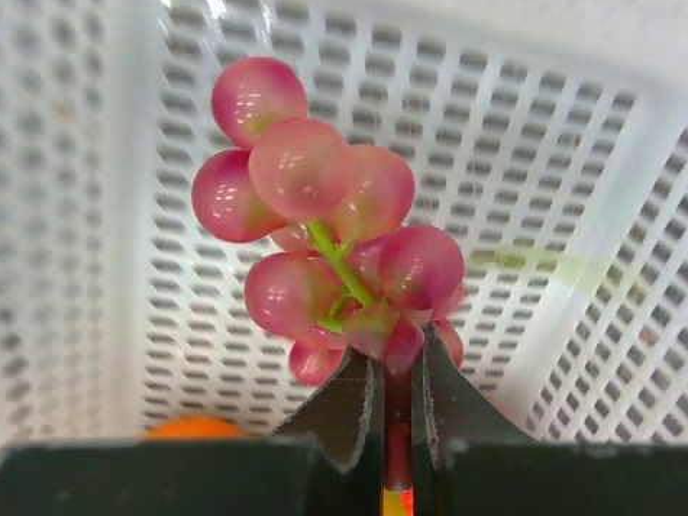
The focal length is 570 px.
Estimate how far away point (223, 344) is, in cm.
24.7
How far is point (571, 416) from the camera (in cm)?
26.3
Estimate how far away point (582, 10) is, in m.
0.165
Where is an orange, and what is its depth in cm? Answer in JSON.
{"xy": [177, 425], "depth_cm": 26.3}
